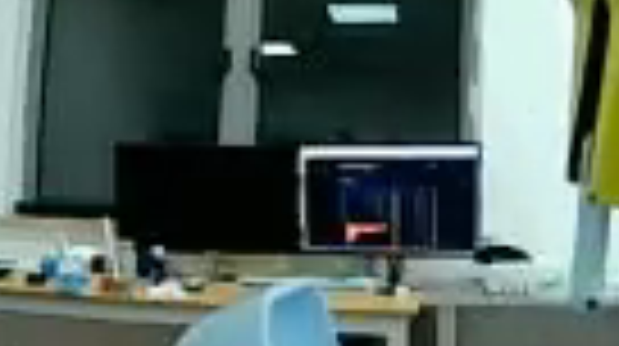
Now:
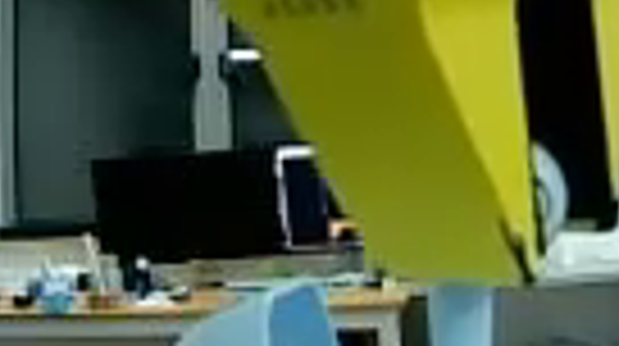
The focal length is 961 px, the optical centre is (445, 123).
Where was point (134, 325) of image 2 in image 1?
[144, 311]
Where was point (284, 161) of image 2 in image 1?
[308, 160]
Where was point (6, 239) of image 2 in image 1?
[24, 214]
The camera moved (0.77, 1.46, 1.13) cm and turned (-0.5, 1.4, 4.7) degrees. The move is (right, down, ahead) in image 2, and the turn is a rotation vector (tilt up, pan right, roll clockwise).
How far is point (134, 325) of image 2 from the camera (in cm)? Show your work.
In image 1: (144, 311)
Lens distortion: too large to triangulate
Depth ≈ 227.7 cm
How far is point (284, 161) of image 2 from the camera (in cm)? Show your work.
In image 1: (308, 160)
Lens distortion: small
Corrected for the turn = (308, 160) rotated by (0.5, -1.4, -4.7) degrees = (287, 164)
Parallax in x = 287 − 284 = 3 px, too small to triangulate
Depth ≈ 287.7 cm
